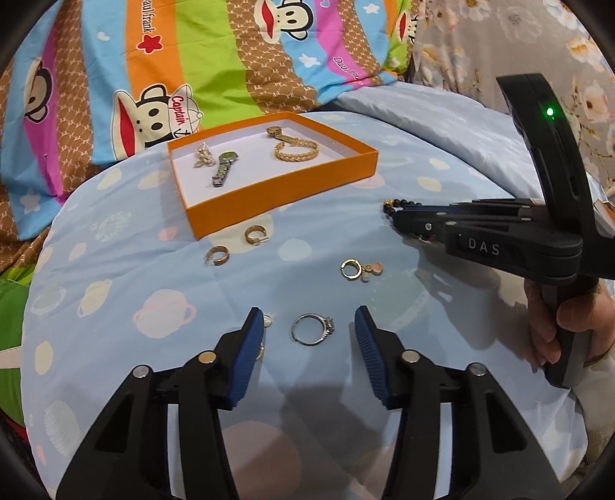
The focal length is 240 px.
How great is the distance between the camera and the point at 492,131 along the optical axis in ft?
1.49

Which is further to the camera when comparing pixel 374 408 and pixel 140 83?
pixel 140 83

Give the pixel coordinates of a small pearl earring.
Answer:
(268, 321)

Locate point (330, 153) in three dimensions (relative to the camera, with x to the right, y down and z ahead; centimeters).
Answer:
(3.1, -12.7, 29.4)

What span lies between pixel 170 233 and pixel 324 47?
0.72 meters

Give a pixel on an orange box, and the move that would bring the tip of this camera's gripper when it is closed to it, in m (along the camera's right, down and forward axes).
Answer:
[277, 189], offset (-0.025, -0.087, 0.066)

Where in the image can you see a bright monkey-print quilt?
[215, 50]

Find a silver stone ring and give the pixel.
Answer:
(311, 329)

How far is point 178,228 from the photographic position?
0.630ft

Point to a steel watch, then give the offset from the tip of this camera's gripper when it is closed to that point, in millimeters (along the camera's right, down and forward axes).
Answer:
(225, 169), offset (-93, -127, 118)

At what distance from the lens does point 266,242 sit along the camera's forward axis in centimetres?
18.1

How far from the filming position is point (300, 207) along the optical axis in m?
0.21

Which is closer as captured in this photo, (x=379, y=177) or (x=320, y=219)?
(x=320, y=219)

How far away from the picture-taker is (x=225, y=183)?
242 mm

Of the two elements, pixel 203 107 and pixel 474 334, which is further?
pixel 203 107

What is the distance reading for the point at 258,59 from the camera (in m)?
0.44

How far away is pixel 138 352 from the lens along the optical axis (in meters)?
0.11

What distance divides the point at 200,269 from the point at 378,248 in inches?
5.37

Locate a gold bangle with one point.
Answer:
[296,151]

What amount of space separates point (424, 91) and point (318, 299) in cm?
96.3

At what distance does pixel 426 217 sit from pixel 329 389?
0.434 ft

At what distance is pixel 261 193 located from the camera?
0.19 m

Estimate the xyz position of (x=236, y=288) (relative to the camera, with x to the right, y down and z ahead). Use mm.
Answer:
(-47, 26, 152)
